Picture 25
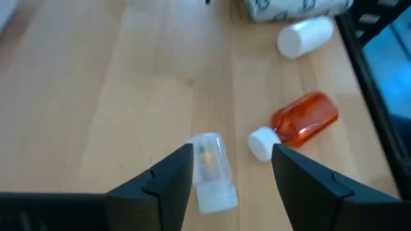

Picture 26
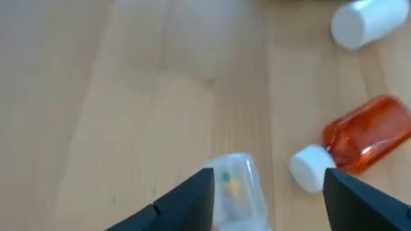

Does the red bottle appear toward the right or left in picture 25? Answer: Right
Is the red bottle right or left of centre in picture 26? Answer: Right
